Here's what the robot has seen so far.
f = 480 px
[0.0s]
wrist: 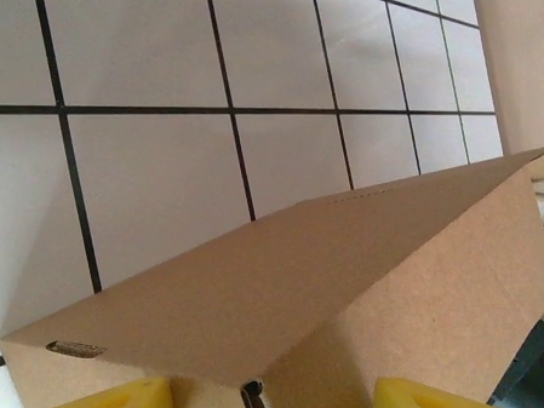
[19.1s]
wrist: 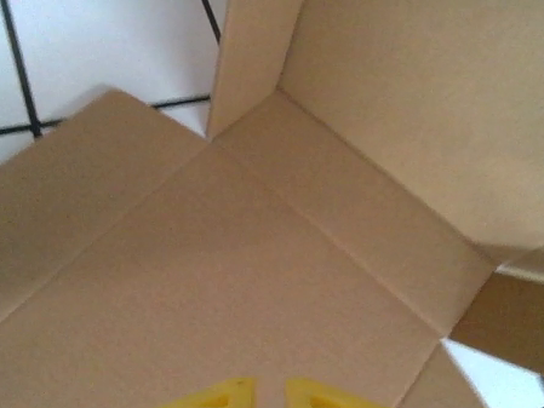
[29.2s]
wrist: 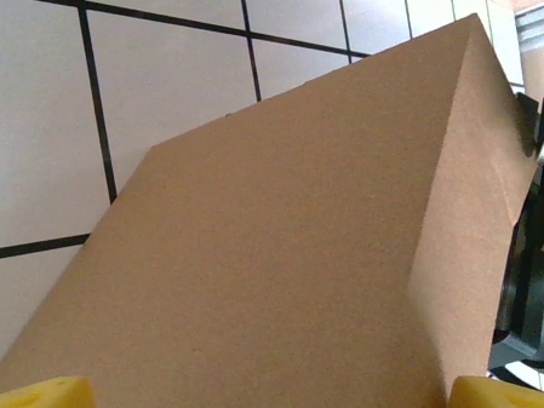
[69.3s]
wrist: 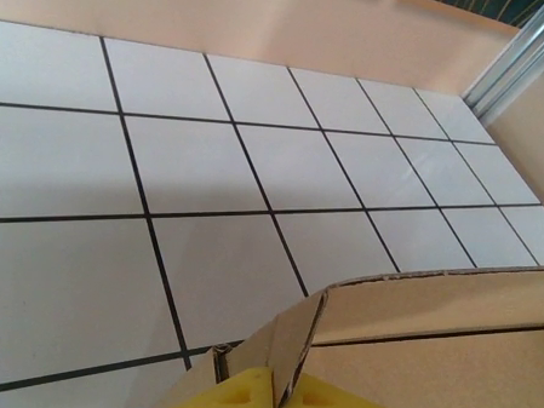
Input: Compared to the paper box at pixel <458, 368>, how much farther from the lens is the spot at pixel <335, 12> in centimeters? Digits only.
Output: 34.9
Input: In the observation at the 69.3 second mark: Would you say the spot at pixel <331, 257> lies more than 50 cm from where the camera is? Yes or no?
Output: no
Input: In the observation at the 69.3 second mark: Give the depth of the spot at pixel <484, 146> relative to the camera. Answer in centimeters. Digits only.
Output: 62.3
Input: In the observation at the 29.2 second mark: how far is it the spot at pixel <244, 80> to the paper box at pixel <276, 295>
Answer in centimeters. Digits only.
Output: 19.3
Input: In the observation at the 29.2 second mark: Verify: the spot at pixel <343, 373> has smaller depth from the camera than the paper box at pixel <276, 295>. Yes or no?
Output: yes
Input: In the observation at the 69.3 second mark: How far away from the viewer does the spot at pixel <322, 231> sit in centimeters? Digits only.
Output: 39.2
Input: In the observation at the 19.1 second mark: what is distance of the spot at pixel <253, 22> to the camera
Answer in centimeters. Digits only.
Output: 18.7
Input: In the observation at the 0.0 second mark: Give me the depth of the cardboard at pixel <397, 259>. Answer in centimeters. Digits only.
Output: 11.7
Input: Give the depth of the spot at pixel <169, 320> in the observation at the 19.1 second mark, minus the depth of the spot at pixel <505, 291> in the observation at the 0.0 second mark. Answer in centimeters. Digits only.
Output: 4.6
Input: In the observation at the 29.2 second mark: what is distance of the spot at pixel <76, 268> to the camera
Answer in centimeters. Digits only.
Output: 18.3
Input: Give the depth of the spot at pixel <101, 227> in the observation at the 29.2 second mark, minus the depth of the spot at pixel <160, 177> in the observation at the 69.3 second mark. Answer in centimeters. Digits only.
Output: -15.6
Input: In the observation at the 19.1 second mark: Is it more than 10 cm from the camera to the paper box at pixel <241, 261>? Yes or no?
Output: yes
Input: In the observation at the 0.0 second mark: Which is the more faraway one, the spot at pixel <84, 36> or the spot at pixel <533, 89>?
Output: spot at pixel <533, 89>
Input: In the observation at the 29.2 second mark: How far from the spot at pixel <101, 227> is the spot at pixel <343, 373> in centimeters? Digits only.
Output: 14.4
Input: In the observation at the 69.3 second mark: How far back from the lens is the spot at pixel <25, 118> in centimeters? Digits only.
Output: 33.3
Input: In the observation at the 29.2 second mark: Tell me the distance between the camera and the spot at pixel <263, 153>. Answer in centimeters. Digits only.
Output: 15.6
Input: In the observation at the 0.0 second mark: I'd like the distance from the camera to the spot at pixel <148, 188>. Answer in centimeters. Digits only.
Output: 23.8
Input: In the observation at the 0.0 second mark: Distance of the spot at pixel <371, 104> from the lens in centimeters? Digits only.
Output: 38.5
